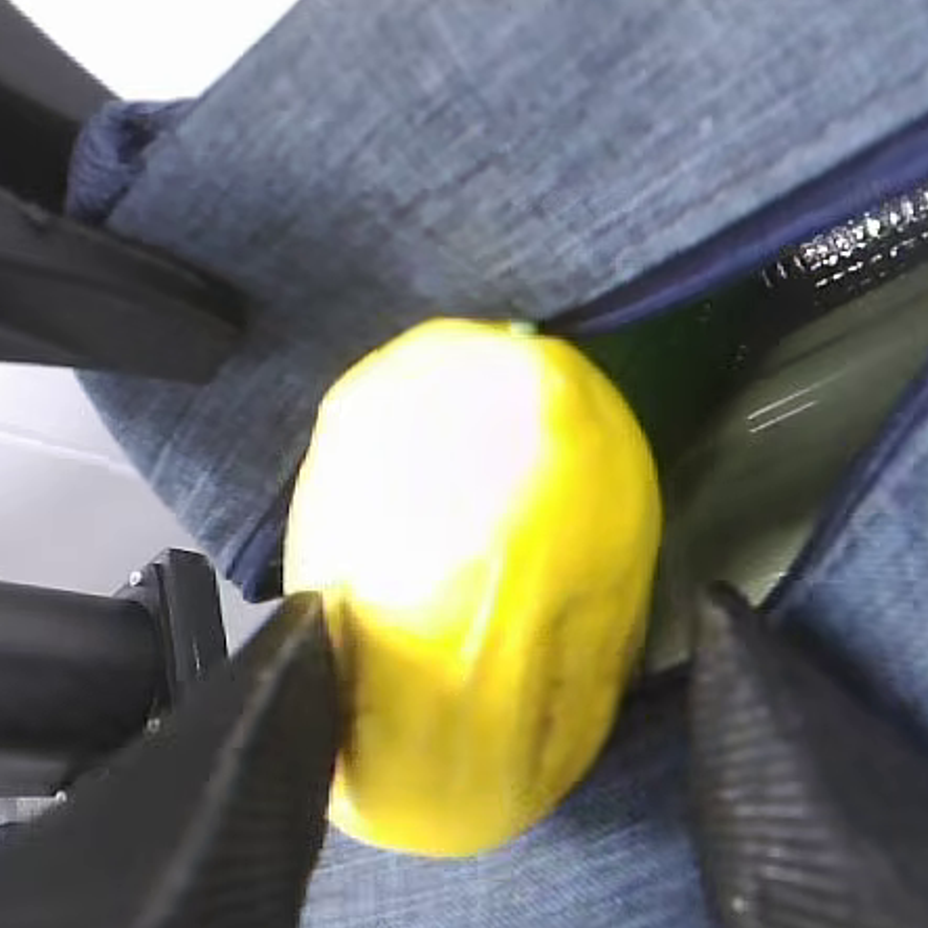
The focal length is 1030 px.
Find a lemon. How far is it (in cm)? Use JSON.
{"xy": [476, 516], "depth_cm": 10.4}
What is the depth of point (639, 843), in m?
0.118
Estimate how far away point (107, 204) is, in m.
0.114
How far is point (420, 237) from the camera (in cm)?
10.5
